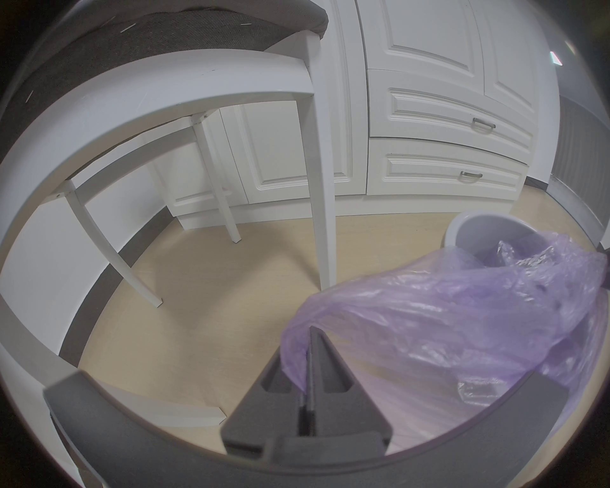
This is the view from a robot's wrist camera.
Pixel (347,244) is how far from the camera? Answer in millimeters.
469 mm
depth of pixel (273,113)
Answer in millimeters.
363 mm
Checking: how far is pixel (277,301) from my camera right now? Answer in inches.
14.1 in
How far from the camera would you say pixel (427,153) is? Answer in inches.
15.2 in
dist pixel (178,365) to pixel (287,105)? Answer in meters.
0.672 m
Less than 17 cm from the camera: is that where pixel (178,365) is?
No
